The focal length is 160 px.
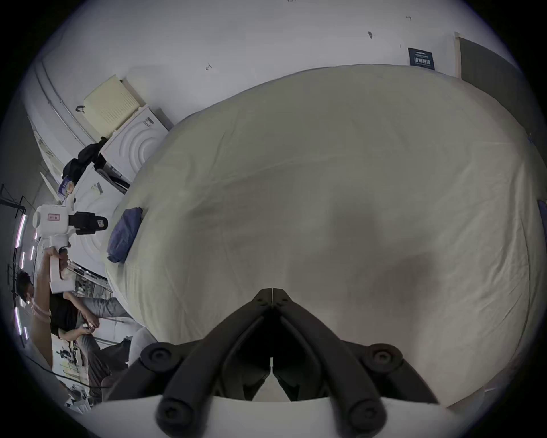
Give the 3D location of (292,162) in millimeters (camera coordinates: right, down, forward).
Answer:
(30, -87, 240)

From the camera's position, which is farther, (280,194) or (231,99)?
(231,99)

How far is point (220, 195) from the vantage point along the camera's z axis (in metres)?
0.269

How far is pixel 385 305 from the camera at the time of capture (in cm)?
11.2

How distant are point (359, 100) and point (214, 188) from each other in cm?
37.8

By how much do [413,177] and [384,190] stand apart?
0.051 m

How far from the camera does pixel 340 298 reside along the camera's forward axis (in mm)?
133

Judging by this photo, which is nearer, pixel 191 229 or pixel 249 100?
pixel 191 229

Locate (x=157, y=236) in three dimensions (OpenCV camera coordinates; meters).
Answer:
(-0.257, 0.038, 0.300)

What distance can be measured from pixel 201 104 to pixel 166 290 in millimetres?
1272

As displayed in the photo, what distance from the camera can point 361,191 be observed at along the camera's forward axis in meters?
0.174

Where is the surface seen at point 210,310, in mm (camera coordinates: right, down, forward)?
(-81, 117, 176)

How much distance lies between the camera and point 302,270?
0.525 feet

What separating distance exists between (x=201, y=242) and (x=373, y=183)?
25.6 cm

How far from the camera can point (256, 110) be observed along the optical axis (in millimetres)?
430

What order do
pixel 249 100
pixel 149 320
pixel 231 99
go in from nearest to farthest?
pixel 149 320 < pixel 249 100 < pixel 231 99

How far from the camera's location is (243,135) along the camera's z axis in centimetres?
35.7

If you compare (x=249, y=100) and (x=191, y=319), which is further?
(x=249, y=100)

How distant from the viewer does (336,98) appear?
0.311m

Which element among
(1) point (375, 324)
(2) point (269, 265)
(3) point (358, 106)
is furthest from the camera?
(3) point (358, 106)

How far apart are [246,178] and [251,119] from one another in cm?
25.1

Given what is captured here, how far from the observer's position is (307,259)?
0.537 feet

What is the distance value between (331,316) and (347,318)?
16 mm
